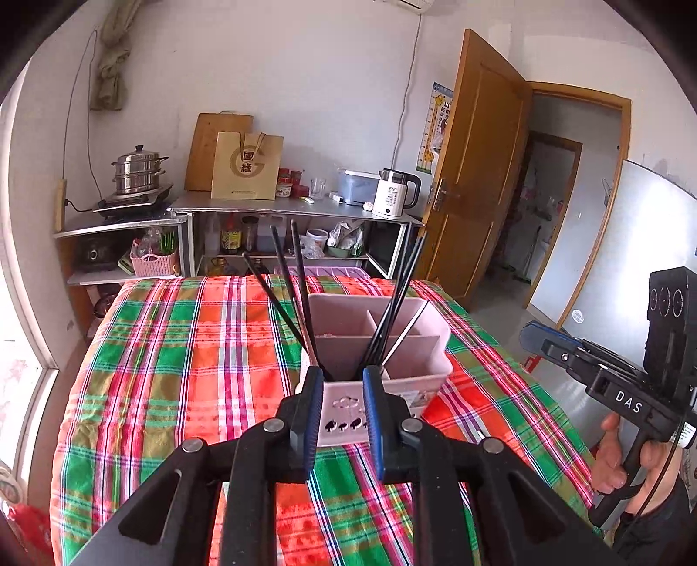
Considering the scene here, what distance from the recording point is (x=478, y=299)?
2451 millimetres

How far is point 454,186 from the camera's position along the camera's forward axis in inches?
49.97

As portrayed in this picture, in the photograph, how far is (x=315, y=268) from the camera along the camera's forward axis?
1523 millimetres

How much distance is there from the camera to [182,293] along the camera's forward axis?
447 millimetres

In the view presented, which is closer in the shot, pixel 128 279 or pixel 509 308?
pixel 128 279

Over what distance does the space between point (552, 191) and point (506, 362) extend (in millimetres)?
3615

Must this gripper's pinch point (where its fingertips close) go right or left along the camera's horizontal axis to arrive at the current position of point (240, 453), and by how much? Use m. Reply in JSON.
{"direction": "left", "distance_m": 0.029}

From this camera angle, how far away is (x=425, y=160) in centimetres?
157.2

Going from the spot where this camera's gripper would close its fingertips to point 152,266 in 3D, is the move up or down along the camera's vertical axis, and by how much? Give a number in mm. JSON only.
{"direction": "up", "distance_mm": 198}

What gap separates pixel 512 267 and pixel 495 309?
1461 millimetres

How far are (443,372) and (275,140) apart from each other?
1188 mm

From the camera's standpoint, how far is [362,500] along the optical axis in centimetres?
22.0

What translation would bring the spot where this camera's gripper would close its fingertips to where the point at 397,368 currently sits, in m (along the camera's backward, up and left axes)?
(-0.160, -0.037, -0.059)

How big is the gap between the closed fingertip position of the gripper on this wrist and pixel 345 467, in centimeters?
18.5

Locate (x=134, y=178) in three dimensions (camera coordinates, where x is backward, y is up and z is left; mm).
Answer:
(-808, 557, 933)

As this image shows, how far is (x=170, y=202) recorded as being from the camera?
39.84 inches

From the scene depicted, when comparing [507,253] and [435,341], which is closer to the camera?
[435,341]

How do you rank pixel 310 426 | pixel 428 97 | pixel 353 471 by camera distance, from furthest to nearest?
pixel 428 97 > pixel 353 471 > pixel 310 426

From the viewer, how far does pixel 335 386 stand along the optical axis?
21.8 centimetres

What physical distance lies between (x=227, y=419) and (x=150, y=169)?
3.923 feet

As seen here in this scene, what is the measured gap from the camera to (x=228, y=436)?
0.813 feet

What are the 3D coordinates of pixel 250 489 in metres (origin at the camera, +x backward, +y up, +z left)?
(-0.050, -0.044, 0.023)

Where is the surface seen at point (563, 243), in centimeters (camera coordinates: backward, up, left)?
(-203.4, 63.6, -225.2)

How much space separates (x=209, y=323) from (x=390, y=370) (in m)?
0.299

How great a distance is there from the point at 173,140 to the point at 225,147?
44.4cm

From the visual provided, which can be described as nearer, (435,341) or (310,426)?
(310,426)

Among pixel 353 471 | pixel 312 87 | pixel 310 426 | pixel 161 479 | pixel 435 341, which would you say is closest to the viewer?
pixel 161 479
